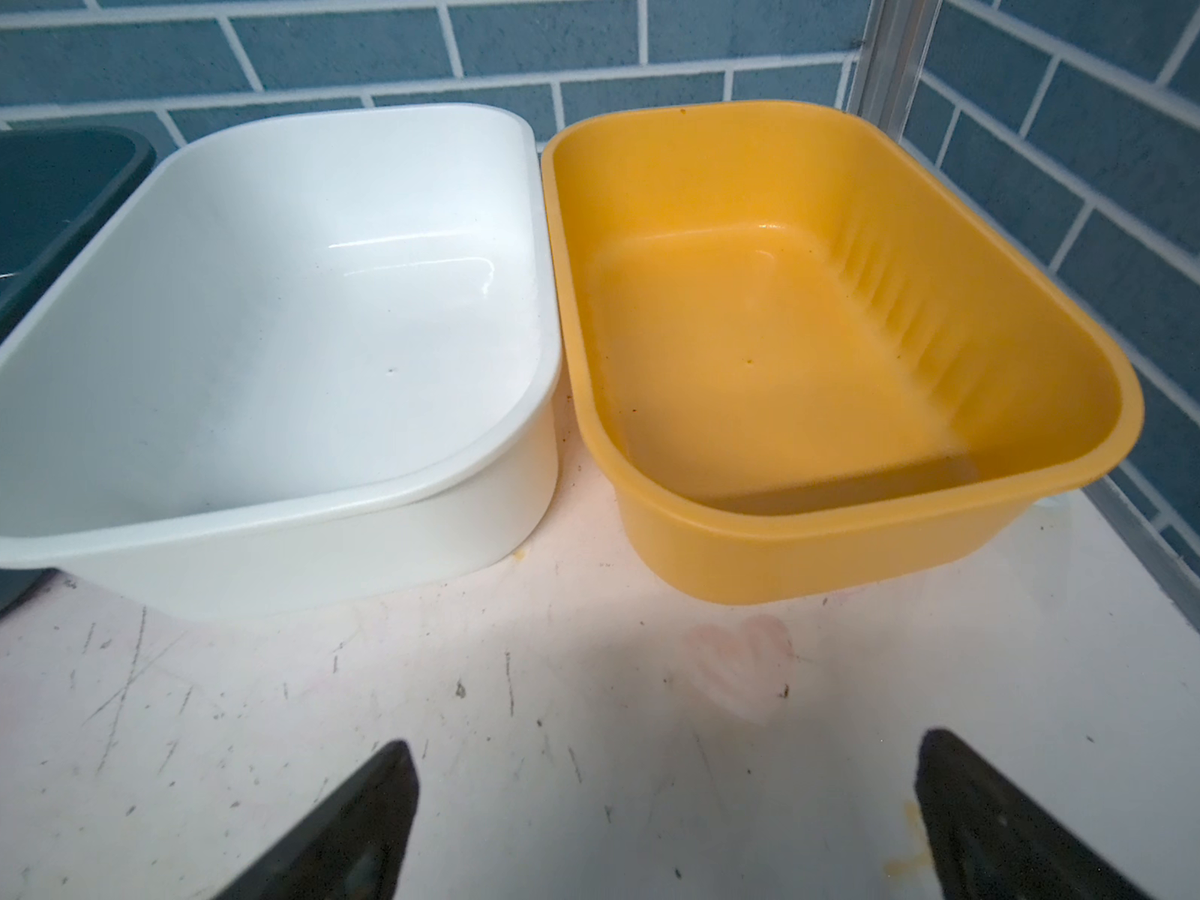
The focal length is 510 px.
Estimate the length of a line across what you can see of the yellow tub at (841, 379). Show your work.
Actual span ≈ 16.5 cm
Edge pixels: (570, 377), (1064, 295)
Span in pixels = √((1064 − 570)² + (377 − 295)²) = 501 px
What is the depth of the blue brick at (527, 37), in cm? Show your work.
Actual span ≈ 12.0 cm
Edge pixels: (456, 41), (637, 32)
Span in pixels = √((637 − 456)² + (41 − 32)²) = 181 px
Depth = focal length × actual span / span in pixels = 510 × 12.0 / 181 = 33.8 cm
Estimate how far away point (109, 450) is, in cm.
17.4
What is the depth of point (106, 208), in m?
0.209
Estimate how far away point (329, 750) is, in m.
0.149
